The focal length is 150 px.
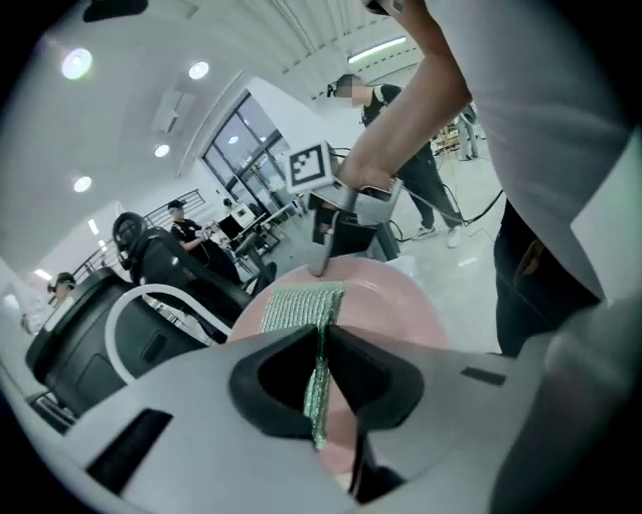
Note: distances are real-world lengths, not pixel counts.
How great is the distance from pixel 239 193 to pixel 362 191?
664.8 cm

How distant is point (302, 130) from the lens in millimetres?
3456

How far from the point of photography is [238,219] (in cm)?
294.2

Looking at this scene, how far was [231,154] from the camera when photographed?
4.425 meters

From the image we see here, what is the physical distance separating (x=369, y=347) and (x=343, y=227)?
17.7 cm

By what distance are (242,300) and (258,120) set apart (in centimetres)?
565.8

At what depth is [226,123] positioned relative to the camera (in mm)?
3673

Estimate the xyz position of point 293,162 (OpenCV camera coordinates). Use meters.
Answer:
(-0.038, -0.131, 0.186)

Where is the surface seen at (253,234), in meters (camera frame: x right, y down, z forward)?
(-0.414, -0.134, 0.870)

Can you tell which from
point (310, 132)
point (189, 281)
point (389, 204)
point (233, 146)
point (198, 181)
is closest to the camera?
point (389, 204)

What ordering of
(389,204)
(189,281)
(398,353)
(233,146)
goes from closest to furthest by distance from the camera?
(398,353) < (389,204) < (189,281) < (233,146)

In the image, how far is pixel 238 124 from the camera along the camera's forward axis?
3.694 metres

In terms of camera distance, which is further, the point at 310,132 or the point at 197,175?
the point at 197,175

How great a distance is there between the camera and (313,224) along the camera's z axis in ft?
0.671

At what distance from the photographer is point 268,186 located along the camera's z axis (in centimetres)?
503.8

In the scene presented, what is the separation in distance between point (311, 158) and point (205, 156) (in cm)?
753.8

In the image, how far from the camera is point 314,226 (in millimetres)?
205

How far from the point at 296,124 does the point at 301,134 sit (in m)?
0.330

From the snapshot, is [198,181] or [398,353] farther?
[198,181]

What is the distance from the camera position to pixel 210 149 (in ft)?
14.266

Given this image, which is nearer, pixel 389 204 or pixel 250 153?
pixel 389 204

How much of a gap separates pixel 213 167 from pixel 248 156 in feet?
6.028

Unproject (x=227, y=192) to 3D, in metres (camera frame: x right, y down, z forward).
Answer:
(-3.851, -2.650, 5.376)
